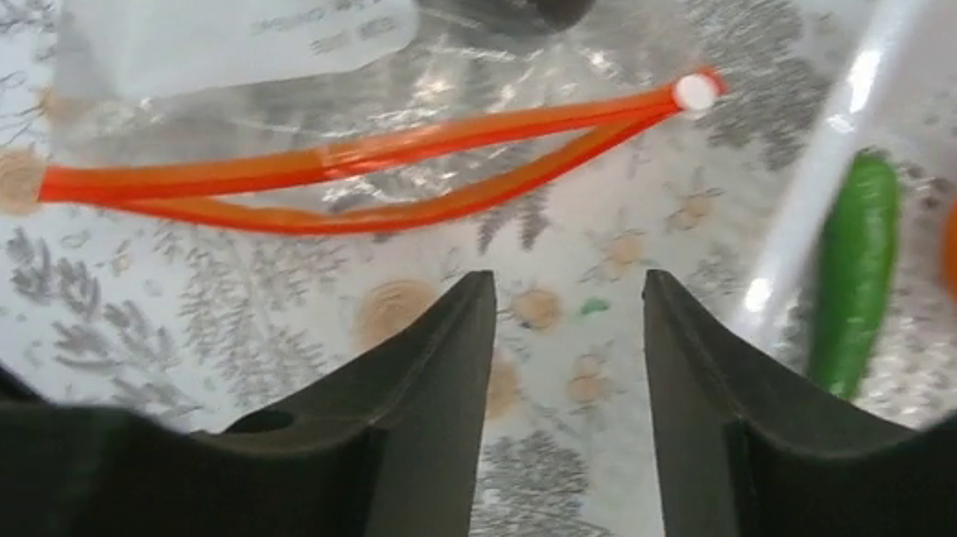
From the camera's perspective, does the hand sit right or left of the dark green long vegetable?
Left.
do the fingertips overshoot the dark green long vegetable when the gripper goes 20 centimetres forward? Return a boolean.
True
